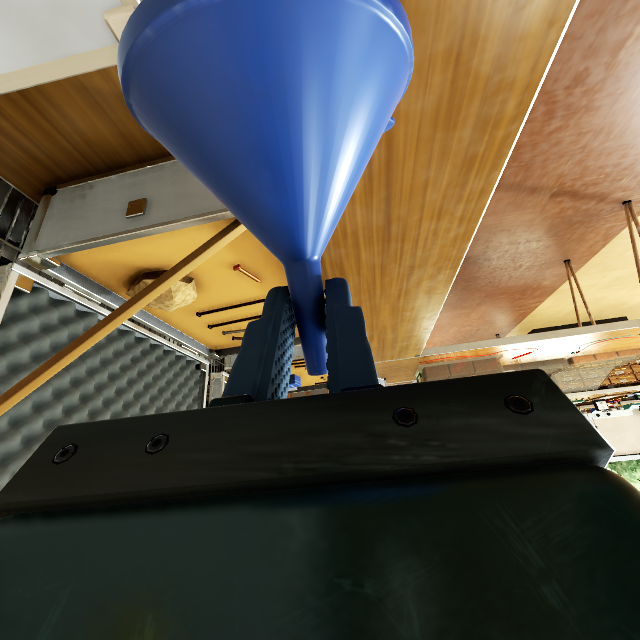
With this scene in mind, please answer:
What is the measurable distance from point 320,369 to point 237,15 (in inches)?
4.76

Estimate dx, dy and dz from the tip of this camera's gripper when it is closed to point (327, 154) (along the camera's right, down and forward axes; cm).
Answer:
(0.7, -4.8, -4.5)

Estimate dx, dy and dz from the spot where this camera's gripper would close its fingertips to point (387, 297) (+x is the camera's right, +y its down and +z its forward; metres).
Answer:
(0.184, -0.050, 0.660)

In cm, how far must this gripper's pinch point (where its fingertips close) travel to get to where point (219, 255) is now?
32.0

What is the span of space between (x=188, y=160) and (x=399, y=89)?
8.7 cm

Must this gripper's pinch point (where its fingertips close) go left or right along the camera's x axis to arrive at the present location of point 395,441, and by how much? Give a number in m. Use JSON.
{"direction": "right", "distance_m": 0.018}

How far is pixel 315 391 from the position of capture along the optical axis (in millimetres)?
1475

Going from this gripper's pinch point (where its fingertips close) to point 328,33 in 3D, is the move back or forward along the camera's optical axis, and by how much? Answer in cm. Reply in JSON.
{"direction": "back", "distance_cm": 6.6}

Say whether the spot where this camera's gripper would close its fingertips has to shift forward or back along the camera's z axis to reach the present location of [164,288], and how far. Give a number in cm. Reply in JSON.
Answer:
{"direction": "forward", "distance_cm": 18.6}

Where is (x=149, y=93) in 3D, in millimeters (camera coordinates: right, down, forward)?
(-56, -74, 100)

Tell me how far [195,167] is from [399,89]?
0.280ft

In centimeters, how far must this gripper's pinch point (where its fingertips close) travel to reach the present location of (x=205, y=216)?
24.3

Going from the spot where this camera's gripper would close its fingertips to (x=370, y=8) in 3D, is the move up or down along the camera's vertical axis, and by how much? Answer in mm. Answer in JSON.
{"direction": "up", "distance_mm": 80}

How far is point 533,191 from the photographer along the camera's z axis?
1472 mm

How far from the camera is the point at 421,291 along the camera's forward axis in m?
0.799

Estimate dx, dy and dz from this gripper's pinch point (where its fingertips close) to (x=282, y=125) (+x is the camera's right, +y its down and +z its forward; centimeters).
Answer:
(-0.7, -5.2, -5.5)

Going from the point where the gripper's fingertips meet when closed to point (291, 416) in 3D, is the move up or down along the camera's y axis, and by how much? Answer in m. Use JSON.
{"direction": "down", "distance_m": 0.030}

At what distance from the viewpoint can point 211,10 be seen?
79 millimetres

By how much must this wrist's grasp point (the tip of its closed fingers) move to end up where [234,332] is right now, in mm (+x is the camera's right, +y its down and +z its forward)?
(-183, 38, 518)

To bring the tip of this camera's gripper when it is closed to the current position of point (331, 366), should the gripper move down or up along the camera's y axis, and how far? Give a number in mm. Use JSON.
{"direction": "down", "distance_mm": 24}
